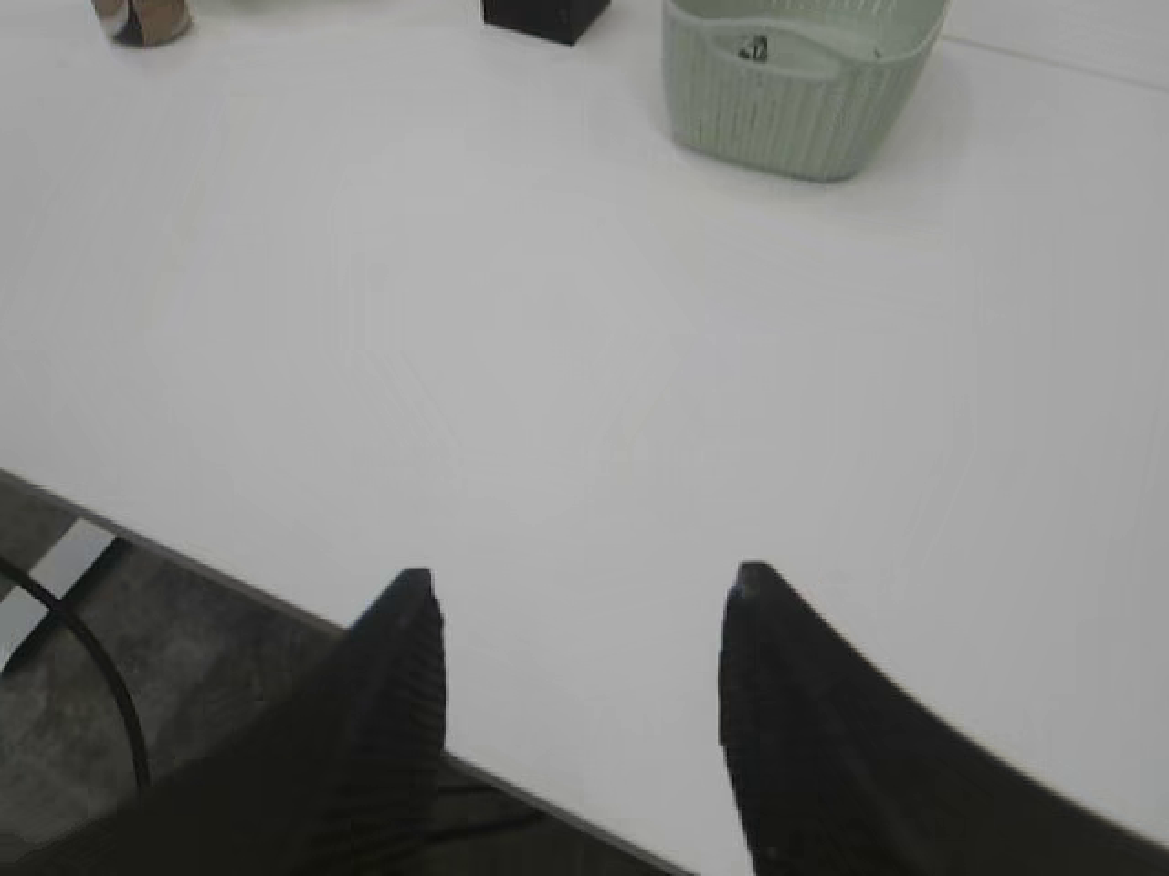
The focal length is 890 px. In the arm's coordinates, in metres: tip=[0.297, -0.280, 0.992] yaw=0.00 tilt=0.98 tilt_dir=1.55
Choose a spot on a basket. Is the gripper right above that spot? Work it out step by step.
Basket: at (804, 92)
Spot straight below the gripper: (550, 822)
Offset right in the picture ≈ 0.137 m
Offset up in the picture ≈ 0.352 m
Picture right, in the arm's axes = (cos(yaw), sin(yaw)) = (cos(0.00), sin(0.00)) = (1.000, 0.000)
Picture up, in the arm's axes = (-sin(yaw), cos(yaw)) = (0.000, 1.000)
Move = offset right × picture right + offset up × picture up = 0.137 × (1.000, 0.000) + 0.352 × (0.000, 1.000) = (0.137, 0.352) m
New position = tip + move = (0.297, -0.280) + (0.137, 0.352) = (0.434, 0.072) m
Distance to move = √(0.137² + 0.352²) = 0.378 m
Lined up (within 0.02 m)? 0.378 ≥ 0.02, so no
